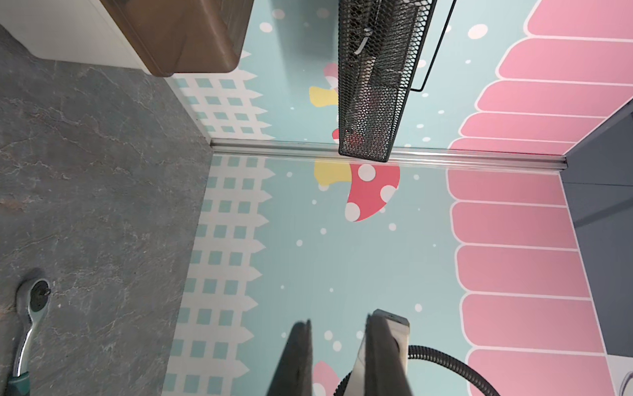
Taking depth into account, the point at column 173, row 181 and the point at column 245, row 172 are 25 centimetres apart.
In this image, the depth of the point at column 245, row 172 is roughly 90 centimetres.
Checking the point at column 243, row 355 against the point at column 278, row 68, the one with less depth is the point at column 278, row 68.
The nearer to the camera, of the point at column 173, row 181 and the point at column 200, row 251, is the point at column 173, row 181.
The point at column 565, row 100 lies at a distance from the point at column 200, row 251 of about 88 centimetres.
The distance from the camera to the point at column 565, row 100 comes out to 65 centimetres.
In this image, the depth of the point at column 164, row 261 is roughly 67 centimetres.
